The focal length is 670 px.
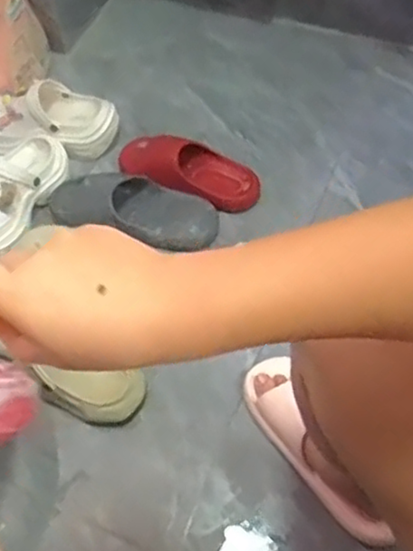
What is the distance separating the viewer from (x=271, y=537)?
860 millimetres

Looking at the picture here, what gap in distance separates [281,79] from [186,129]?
23.0cm

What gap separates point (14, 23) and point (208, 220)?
511 mm

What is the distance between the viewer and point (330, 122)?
1.217 meters

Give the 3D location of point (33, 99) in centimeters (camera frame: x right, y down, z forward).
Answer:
(-29.2, -29.9, 110.7)

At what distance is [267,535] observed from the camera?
0.861m

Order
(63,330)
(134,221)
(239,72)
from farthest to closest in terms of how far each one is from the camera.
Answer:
(239,72)
(134,221)
(63,330)

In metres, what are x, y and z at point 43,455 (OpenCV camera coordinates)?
(-0.221, 0.243, 0.915)

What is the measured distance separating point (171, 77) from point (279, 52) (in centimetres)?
21.9

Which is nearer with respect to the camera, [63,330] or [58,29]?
[63,330]

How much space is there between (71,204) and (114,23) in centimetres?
49.9

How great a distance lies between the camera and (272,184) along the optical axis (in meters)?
1.113

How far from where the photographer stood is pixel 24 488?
0.897 m

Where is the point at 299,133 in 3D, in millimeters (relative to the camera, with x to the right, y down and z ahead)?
(167, -256, 1199)

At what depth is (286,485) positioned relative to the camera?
0.884m

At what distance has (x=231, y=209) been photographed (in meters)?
1.098

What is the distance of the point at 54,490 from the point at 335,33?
3.292 ft

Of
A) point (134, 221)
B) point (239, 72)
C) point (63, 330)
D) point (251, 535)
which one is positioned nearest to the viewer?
point (63, 330)

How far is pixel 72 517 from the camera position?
0.873 metres

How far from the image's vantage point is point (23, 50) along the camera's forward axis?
120.0cm

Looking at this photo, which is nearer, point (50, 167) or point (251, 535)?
point (251, 535)

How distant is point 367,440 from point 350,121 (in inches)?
33.45
